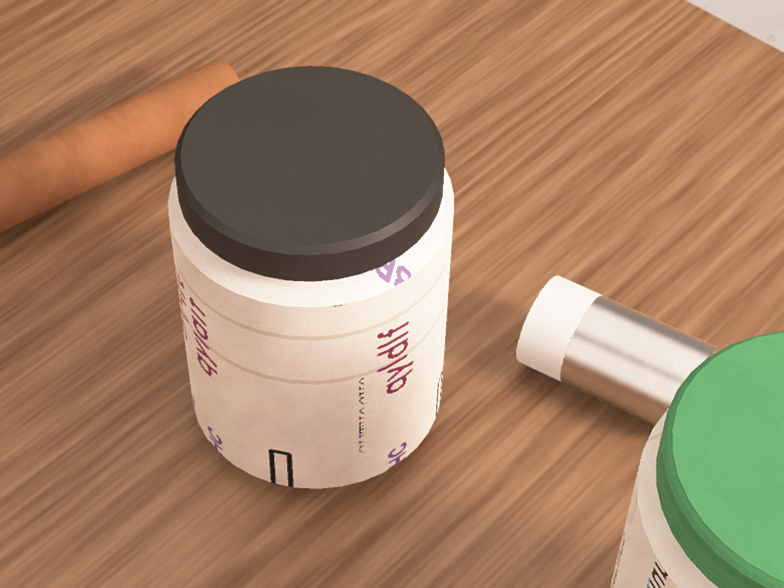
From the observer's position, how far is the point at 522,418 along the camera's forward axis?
0.537 metres

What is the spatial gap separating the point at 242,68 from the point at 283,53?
0.76 inches

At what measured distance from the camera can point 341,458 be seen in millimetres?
498

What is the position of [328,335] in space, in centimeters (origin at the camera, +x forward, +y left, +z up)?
(45.1, 1.8, -1.2)

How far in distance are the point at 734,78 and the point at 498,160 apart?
11.3 centimetres

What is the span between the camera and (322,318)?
17.52 inches

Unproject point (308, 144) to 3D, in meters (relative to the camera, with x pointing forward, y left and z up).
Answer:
(0.455, 0.024, 0.044)

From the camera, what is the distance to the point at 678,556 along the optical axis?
0.364 m

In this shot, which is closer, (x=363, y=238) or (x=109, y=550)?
(x=363, y=238)

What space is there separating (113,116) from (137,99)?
0.013m

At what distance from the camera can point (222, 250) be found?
43.9 cm

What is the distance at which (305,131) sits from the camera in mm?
459

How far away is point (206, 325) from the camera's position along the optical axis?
18.41 inches

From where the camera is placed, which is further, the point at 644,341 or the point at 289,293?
the point at 644,341

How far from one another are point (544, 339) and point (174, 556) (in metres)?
0.142

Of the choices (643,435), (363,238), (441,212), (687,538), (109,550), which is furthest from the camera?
(643,435)

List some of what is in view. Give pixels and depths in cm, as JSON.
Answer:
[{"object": "battery", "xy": [608, 349], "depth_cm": 51.9}]

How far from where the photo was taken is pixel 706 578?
14.11 inches
